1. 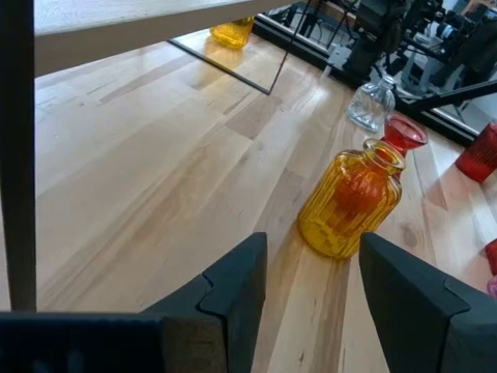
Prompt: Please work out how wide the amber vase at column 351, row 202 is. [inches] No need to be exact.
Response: approximately 2 inches

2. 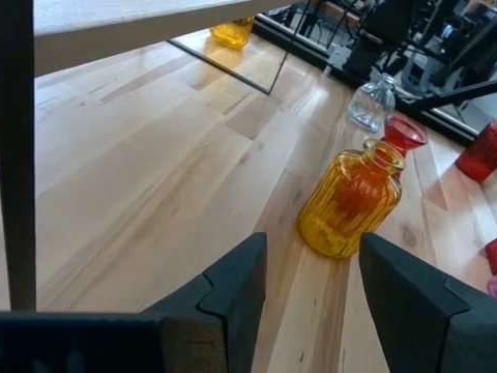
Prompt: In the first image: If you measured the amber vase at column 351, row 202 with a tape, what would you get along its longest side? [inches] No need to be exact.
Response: approximately 4 inches

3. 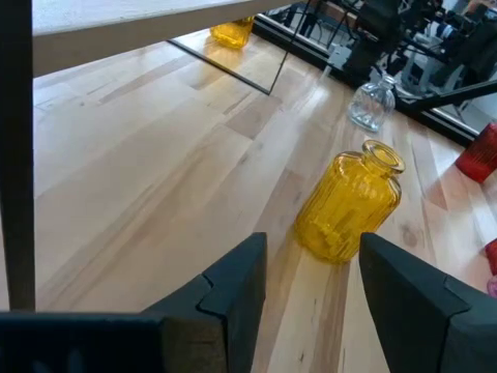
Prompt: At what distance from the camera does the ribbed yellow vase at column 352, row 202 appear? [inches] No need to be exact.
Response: approximately 10 inches

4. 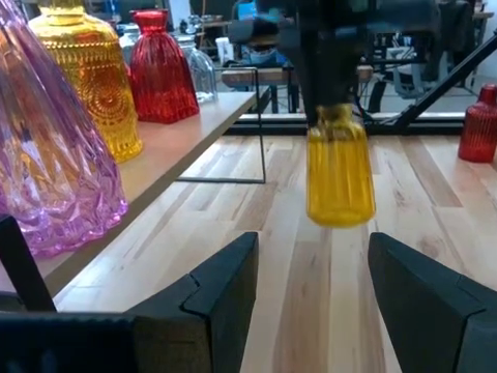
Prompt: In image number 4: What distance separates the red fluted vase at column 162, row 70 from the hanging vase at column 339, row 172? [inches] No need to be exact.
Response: approximately 8 inches

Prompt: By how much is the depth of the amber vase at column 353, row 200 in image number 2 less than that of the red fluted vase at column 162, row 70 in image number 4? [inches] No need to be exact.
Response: 4 inches

